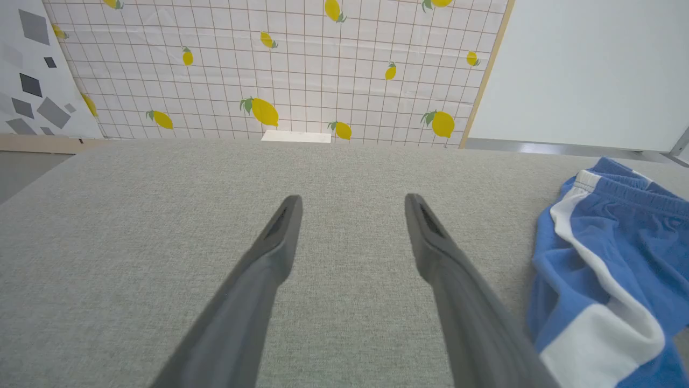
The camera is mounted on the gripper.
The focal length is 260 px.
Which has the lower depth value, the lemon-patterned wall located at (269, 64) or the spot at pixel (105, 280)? The spot at pixel (105, 280).
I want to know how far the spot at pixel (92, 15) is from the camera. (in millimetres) Around 661mm.
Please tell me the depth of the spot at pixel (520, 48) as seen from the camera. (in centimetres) Around 88.3cm.
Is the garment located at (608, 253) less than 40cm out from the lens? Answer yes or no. Yes.
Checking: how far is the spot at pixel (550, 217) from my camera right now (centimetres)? Around 24.2cm.
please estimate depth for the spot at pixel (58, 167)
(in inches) Around 12.6in.
